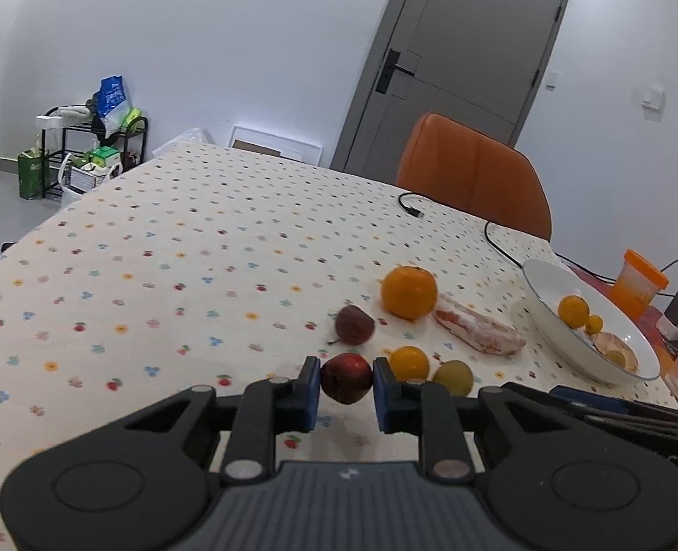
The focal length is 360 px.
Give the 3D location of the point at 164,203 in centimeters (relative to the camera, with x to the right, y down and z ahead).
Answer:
(-16.6, -6.9, 30.4)

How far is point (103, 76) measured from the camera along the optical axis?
4.519ft

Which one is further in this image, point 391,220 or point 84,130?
point 84,130

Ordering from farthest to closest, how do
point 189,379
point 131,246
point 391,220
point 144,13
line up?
point 144,13 > point 391,220 > point 131,246 > point 189,379

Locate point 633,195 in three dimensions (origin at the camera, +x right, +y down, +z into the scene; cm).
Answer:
(99.2, -27.8, 86.6)

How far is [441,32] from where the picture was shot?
54.14 inches

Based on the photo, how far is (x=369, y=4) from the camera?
1.318 m

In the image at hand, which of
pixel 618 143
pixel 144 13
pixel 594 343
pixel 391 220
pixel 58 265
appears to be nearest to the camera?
pixel 58 265

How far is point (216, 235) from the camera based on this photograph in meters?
0.285

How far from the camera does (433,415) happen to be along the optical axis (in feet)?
0.269

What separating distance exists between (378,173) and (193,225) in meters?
1.574

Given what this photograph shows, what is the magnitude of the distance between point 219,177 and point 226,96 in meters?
1.422

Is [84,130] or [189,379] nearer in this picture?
[189,379]

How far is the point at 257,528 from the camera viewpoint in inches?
1.71

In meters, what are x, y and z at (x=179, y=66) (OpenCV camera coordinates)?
(-0.802, -1.045, 1.419)

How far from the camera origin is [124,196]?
0.290 metres

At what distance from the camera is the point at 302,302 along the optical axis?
24.5 centimetres

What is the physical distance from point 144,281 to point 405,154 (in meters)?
0.568

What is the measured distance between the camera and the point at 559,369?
0.880ft

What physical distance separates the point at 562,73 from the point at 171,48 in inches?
76.69

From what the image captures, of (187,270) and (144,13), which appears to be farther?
(144,13)

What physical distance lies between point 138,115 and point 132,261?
166.1 cm

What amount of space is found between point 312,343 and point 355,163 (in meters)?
1.627
